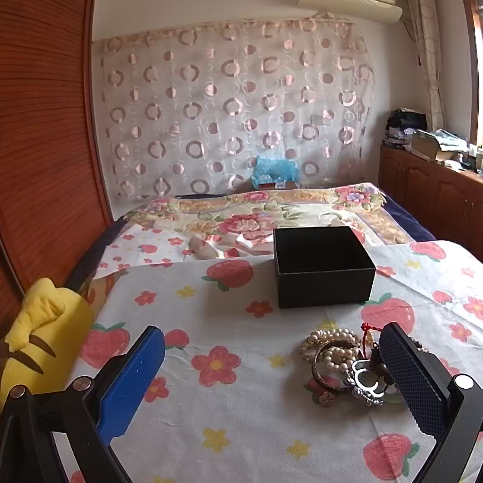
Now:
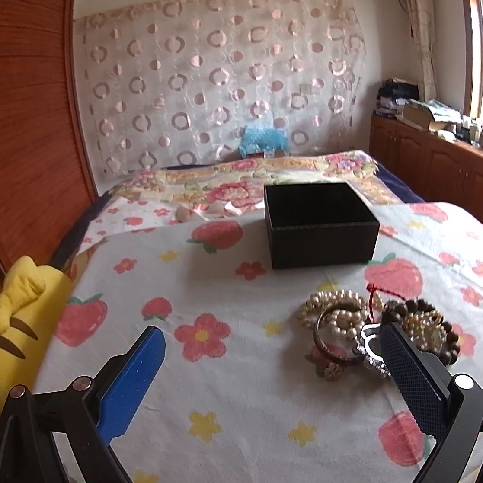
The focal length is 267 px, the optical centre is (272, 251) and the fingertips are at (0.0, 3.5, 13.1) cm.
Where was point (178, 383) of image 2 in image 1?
[194, 404]
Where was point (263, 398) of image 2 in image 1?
[266, 419]
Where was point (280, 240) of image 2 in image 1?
[286, 283]
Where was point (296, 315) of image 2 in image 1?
[297, 350]
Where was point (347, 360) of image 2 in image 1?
[339, 390]
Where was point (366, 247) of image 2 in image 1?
[363, 290]
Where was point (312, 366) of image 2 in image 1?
[310, 394]
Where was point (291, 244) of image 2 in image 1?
[295, 286]
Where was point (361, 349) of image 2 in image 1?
[351, 380]
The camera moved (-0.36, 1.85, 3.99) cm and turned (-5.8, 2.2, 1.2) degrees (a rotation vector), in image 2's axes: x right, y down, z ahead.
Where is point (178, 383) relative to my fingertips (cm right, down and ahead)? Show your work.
In image 1: (194, 404)
Lens distortion: large, but it mostly cancels out here
Without the rotation = (194, 404) rotated by (5.8, -2.2, -1.2) degrees = (190, 373)
Shift in x = 190 - 178 = 12 px
Pixels from centre = 190 - 272 = -82 px
Depth = (focal length * move right - pixels from centre * move ahead) / shift = (267 * (-0.36) - (-82) * 3.99) / 12 = (-96.12 - (-327.18)) / 12 = 231.06 / 12 = 19.3 cm
Right of the camera: about -7.8 cm
Down from the camera: about 11.1 cm
From the fingertips = (right, down, depth) - fingertips = (-7.8, 11.1, 19.3) - (0.0, 3.5, 13.1) = (-7.8, 7.6, 6.2) cm
Between the fingers? no
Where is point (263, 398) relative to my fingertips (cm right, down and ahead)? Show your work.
In image 1: (266, 419)
Lens distortion: too large to triangulate
Depth by eye: about 18.3 cm
Right of the camera: about -0.7 cm
Down from the camera: about 11.3 cm
From the fingertips = (right, down, depth) - fingertips = (-0.7, 11.3, 18.3) - (0.0, 3.5, 13.1) = (-0.7, 7.8, 5.2) cm
Between the fingers? no
